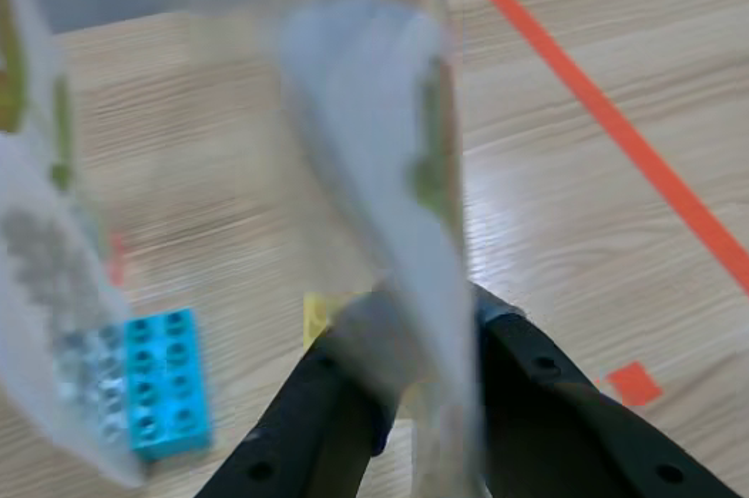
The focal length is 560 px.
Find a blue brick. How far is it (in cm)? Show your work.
Position in the image: (167, 396)
Edge pixels: (152, 315), (174, 455)
Size in pixels = √((174 - 152)² + (455 - 315)²) = 142 px
True size ≈ 6.1 cm
Depth = focal length · true size / size in pixels = 560 · 6.1 / 142 = 24.1 cm
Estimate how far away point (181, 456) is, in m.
0.256
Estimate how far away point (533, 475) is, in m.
0.087
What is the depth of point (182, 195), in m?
0.338
